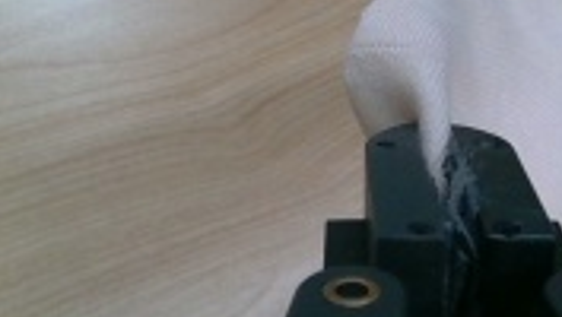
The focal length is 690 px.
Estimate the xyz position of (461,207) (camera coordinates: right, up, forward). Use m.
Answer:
(0.023, -0.006, 0.087)

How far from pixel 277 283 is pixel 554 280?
0.108 meters

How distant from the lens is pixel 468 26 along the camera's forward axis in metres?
0.127

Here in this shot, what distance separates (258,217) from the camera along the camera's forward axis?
18.4 centimetres

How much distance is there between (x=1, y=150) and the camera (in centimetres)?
18.8

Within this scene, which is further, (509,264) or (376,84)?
(376,84)

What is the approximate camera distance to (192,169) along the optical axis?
0.191 meters

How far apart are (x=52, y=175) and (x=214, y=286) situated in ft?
0.170

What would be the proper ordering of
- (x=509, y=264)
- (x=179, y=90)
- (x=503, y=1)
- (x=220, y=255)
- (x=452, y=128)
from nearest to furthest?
(x=509, y=264) < (x=452, y=128) < (x=503, y=1) < (x=220, y=255) < (x=179, y=90)

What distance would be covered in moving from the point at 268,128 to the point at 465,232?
12.3 centimetres

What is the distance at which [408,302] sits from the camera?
0.071m

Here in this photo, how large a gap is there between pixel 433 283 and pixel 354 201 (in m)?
0.113

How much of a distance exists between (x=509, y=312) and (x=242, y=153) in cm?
12.6

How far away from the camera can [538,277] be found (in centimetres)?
7.5

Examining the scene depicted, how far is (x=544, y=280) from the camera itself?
7.5 centimetres

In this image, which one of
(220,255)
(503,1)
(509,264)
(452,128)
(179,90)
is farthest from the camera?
(179,90)

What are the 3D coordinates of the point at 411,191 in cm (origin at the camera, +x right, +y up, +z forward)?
(1.7, -0.4, 8.7)

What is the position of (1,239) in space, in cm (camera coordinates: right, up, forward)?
(-6.6, -2.0, 17.4)

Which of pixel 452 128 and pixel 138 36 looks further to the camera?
pixel 138 36

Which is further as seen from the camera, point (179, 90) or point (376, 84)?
point (179, 90)

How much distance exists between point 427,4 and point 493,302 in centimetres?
5.7

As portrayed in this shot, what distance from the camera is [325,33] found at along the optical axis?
0.745 ft

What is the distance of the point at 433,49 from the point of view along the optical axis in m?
0.108
